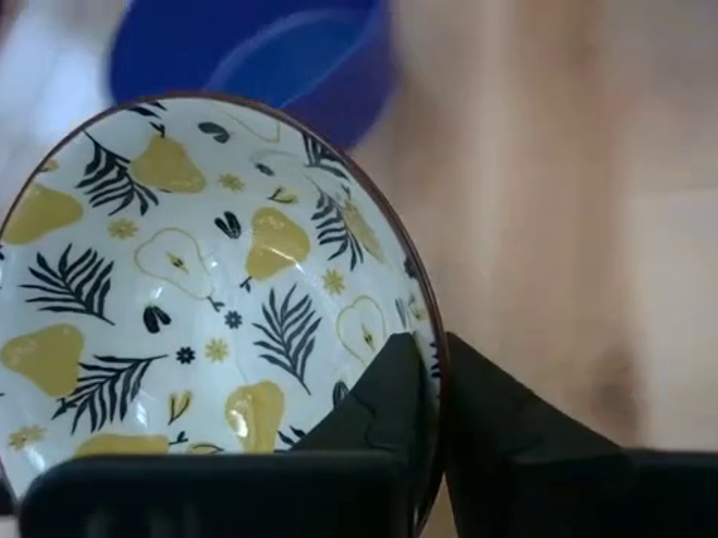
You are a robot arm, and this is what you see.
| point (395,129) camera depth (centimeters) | 19 |
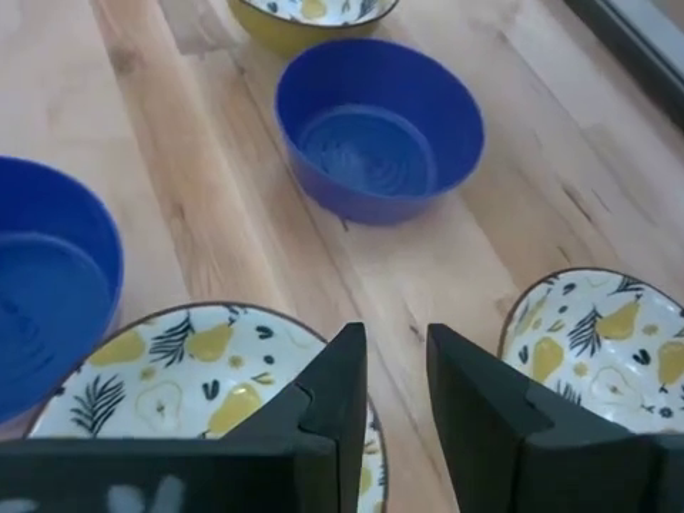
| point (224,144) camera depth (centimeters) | 28 |
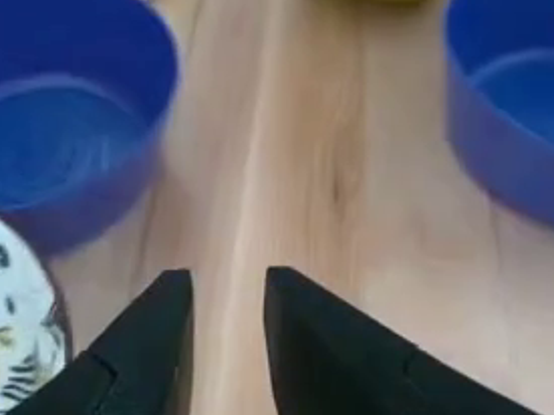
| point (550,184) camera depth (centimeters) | 23 |
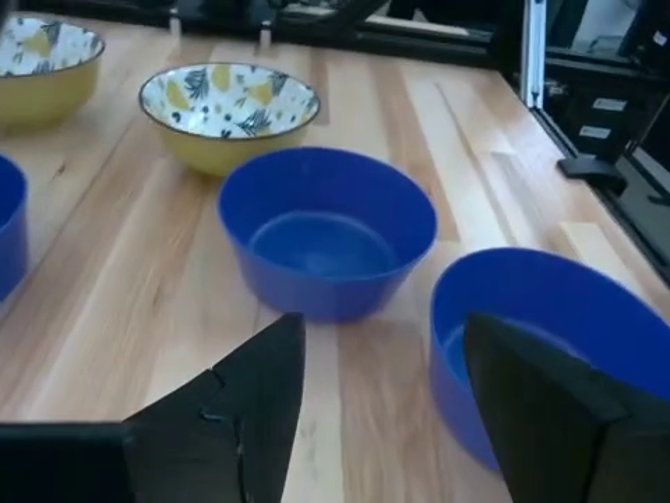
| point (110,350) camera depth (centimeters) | 22 |
